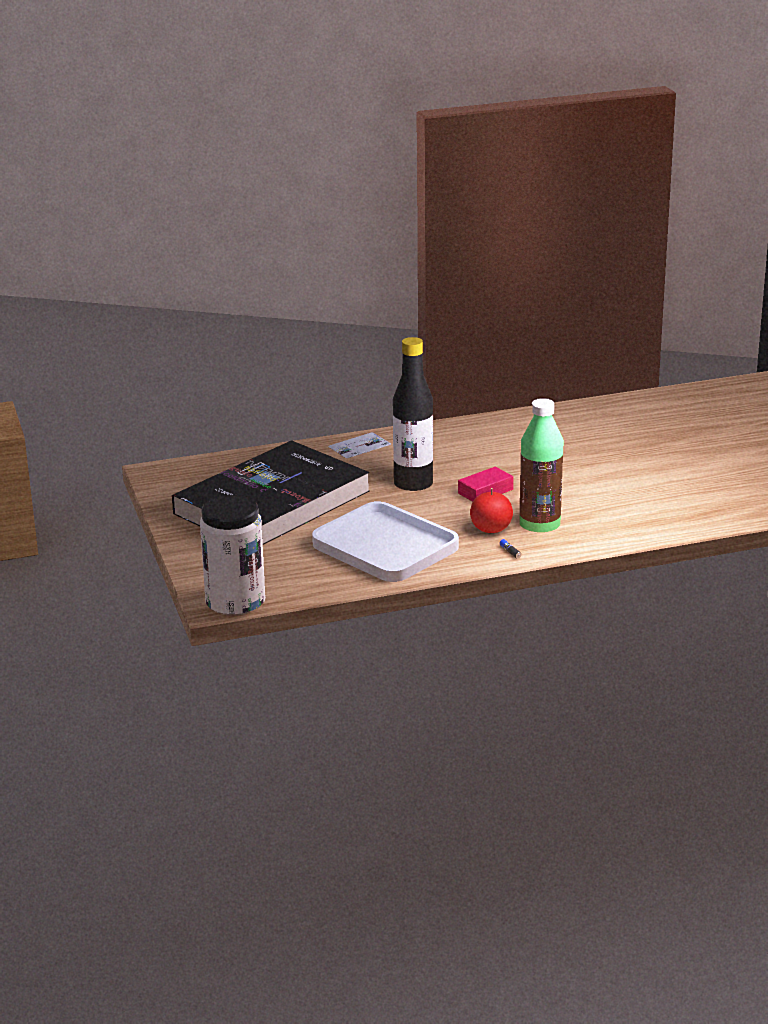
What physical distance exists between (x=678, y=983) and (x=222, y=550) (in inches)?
43.15

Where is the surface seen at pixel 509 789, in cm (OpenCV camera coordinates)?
(23.0, 50.8, 339.0)

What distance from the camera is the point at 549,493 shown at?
2.641 m

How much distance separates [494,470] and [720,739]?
3.276ft

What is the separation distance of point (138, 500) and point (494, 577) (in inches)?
22.59

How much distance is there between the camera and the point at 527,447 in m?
2.617

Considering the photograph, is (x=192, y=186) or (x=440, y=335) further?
(x=192, y=186)

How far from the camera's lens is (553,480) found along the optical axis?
263.4 cm

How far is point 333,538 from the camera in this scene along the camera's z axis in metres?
2.656

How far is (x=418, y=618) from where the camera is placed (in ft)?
12.886

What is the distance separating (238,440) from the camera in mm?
4712

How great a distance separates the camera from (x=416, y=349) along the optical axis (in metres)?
2.700

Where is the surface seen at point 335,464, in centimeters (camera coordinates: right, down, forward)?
(-7.3, -7.2, 280.1)

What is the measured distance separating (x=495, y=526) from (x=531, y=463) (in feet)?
0.342

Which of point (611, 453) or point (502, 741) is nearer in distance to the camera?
point (611, 453)

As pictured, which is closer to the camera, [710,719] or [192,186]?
[710,719]

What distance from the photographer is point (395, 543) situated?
8.663 feet
